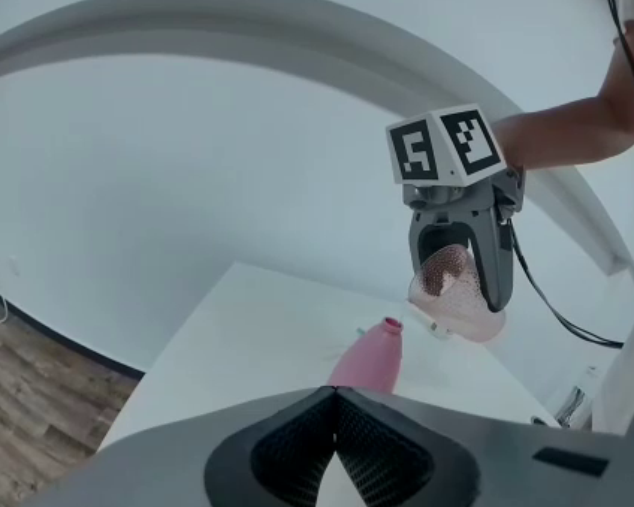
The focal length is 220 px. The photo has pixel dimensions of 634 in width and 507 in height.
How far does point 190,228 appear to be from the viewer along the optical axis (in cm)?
68.3

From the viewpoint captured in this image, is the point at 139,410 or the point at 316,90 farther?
the point at 316,90

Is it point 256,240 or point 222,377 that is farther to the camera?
point 256,240

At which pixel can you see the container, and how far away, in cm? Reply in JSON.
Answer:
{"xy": [368, 358], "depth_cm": 24.5}

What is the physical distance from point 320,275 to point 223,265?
0.323 meters

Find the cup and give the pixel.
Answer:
(458, 299)

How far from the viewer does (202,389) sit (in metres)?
0.241

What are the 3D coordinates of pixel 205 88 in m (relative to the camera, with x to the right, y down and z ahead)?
(-0.336, -0.498, 0.575)

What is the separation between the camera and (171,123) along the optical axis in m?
0.596

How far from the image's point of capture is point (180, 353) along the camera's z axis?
0.283 metres

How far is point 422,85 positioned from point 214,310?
83.9 centimetres

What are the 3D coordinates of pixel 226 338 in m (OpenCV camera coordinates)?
(-0.153, 0.140, 0.347)

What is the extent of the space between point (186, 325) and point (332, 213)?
50.0 centimetres

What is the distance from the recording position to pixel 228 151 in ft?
2.061

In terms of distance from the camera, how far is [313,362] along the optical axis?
351 millimetres

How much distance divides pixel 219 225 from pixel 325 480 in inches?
27.05

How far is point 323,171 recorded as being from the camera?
653 millimetres

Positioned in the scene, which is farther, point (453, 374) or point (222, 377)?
point (453, 374)

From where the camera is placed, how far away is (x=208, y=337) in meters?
0.337
